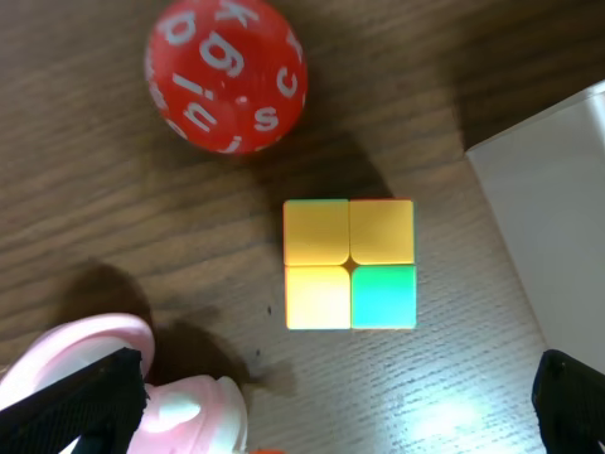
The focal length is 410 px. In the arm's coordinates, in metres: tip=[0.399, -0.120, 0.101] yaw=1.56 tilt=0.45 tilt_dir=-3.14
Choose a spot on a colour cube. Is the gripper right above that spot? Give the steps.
Colour cube: at (348, 251)
Spot straight below the gripper: (332, 316)
Error right in the picture ≈ 0.006 m
Error up in the picture ≈ 0.025 m
Picture right, in the arm's axes = (cos(yaw), sin(yaw)) = (cos(1.56), sin(1.56)) = (0.011, 1.000)
Picture up, in the arm's axes = (-sin(yaw), cos(yaw)) = (-1.000, 0.011)
Move = error right * picture right + error up * picture up = 0.006 * (0.011, 1.000) + 0.025 * (-1.000, 0.011) = (-0.025, 0.006) m
Target = tip + move = (0.399, -0.120) + (-0.025, 0.006) = (0.374, -0.114) m
Length of the move = sqrt((-0.025)^2 + 0.006^2) = 0.026 m
Lined up (within 0.02 m)? 0.026 >= 0.02, so no
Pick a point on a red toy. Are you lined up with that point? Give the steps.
Red toy: at (224, 58)
Spot straight below the gripper: (332, 316)
Error right in the picture ≈ -0.037 m
Error up in the picture ≈ 0.091 m
Picture right, in the arm's axes = (cos(yaw), sin(yaw)) = (cos(1.56), sin(1.56)) = (0.011, 1.000)
Picture up, in the arm's axes = (-sin(yaw), cos(yaw)) = (-1.000, 0.011)
Move = error right * picture right + error up * picture up = -0.037 * (0.011, 1.000) + 0.091 * (-1.000, 0.011) = (-0.091, -0.036) m
Target = tip + move = (0.399, -0.120) + (-0.091, -0.036) = (0.308, -0.156) m
Length of the move = sqrt((-0.091)^2 + (-0.036)^2) = 0.098 m
Lined up (within 0.02 m)? 0.098 >= 0.02, so no
